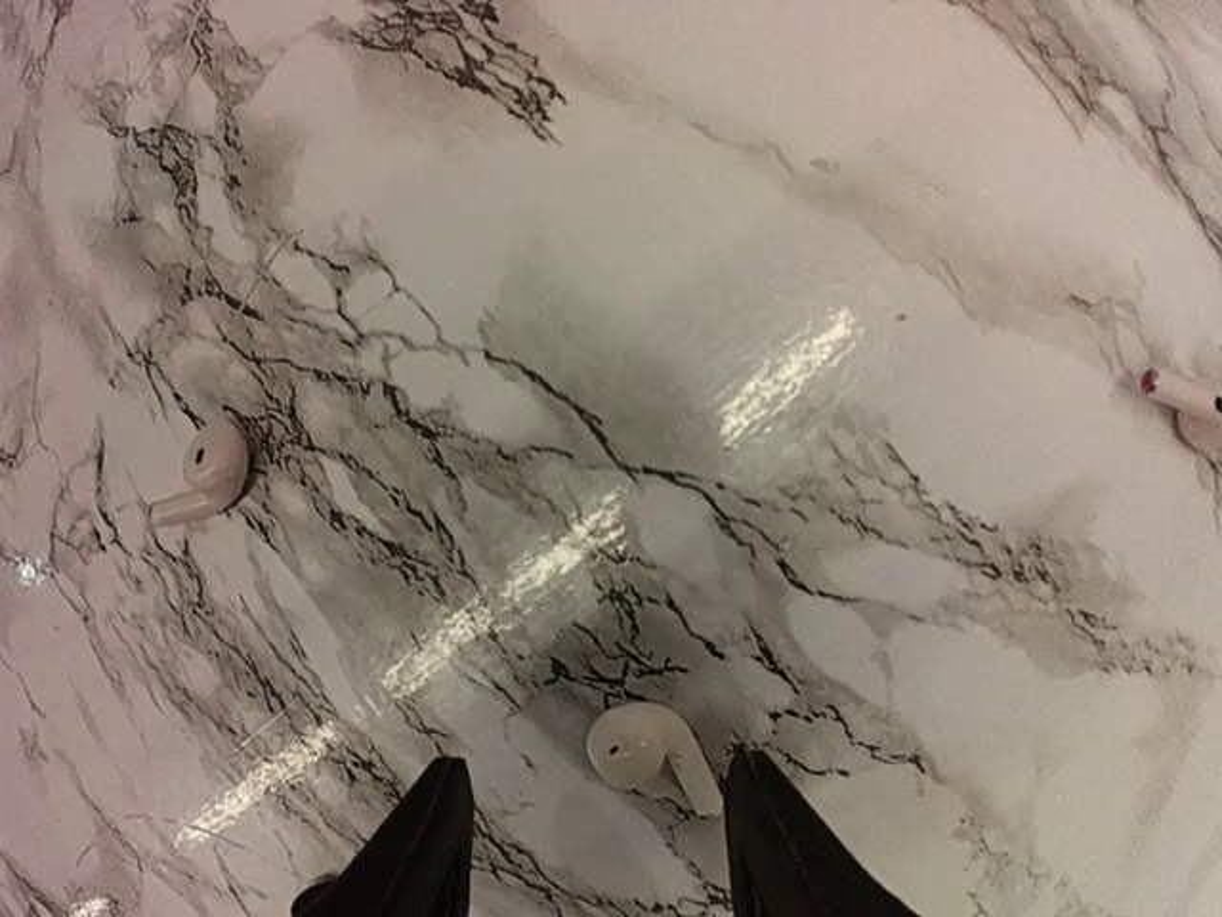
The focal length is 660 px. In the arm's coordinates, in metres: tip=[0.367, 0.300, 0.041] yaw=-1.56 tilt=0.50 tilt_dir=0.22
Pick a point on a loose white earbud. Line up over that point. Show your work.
Loose white earbud: at (646, 749)
Going straight down, the gripper lands at: (617, 724)
Error right in the picture ≈ 0.005 m
Error up in the picture ≈ -0.005 m
Picture right, in the arm's axes = (cos(yaw), sin(yaw)) = (cos(-1.56), sin(-1.56)) = (0.011, -1.000)
Picture up, in the arm's axes = (-sin(yaw), cos(yaw)) = (1.000, 0.011)
Move = error right × picture right + error up × picture up = 0.005 × (0.011, -1.000) + (-0.005) × (1.000, 0.011) = (-0.005, -0.005) m
Target = tip + move = (0.367, 0.300) + (-0.005, -0.005) = (0.362, 0.295) m
Distance to move = √((-0.005)² + (-0.005)²) = 0.007 m
Lined up before moving (within 0.02 m)? 0.007 < 0.02, so yes
